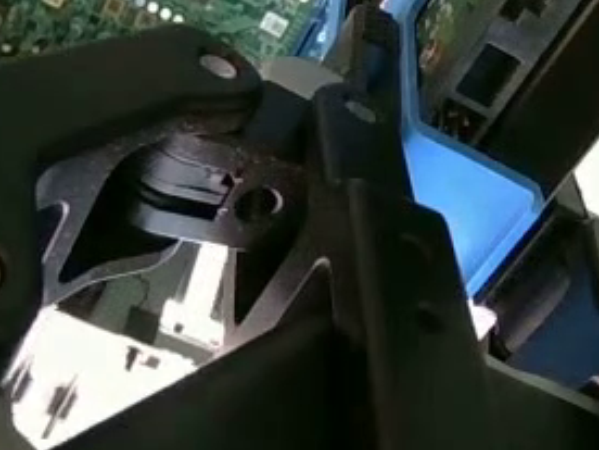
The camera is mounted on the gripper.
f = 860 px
1. i need the depth for point (64, 268)
Answer in centimetres. Just the number.
10.1
2. i need the depth for point (250, 133)
Answer in centimetres. Just the number.
11.6
3. i need the depth for point (122, 331)
Answer in centimetres. Just the number.
40.3
4. i need the depth for point (493, 275)
Answer in centimetres. Just the number.
13.8
5. i need the depth for point (335, 259)
Answer in centimetres. Just the number.
9.2
6. i need the depth for point (259, 211)
Answer in centimetres. Just the number.
11.5
7. If I'm looking through this camera, how far away is point (16, 18)? Answer in centimetres. Just the number.
48.1
